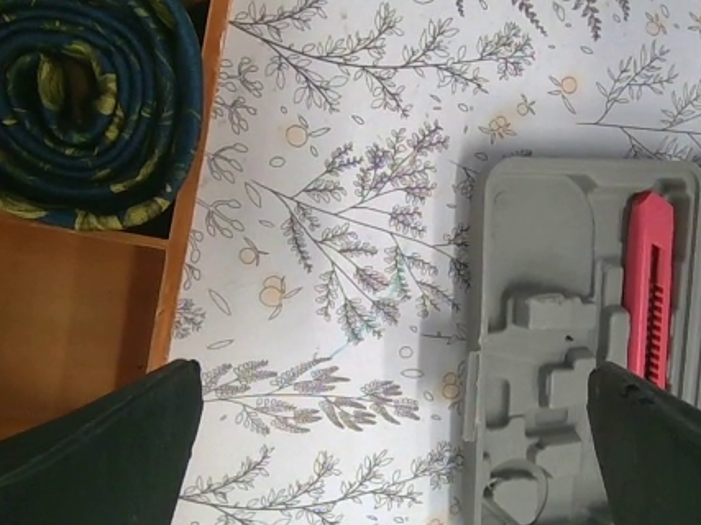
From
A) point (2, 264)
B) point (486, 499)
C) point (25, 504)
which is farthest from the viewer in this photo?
point (486, 499)

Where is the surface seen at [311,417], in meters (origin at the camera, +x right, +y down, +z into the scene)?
(-0.018, 0.071, 0.294)

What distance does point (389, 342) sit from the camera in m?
0.298

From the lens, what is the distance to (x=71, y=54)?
22.1 centimetres

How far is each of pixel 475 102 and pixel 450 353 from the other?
11.9cm

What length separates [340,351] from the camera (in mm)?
293

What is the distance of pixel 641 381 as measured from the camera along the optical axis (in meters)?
0.120

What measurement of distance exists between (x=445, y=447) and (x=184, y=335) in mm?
138

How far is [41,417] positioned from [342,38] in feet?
0.647

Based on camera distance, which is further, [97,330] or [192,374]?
[97,330]

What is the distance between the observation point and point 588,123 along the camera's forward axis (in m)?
0.309

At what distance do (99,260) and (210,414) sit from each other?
80mm

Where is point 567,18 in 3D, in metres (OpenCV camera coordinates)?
(0.103, -0.116, 0.299)

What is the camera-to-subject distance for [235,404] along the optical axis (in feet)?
0.933

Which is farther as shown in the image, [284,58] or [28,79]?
[284,58]

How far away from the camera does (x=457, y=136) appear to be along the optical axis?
0.962 feet

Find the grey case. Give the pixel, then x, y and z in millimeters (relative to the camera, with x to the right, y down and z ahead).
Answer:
(567, 366), at (108, 52, 309)

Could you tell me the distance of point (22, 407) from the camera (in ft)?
0.847

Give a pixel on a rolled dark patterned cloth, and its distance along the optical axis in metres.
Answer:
[35, 64], 0.216 metres
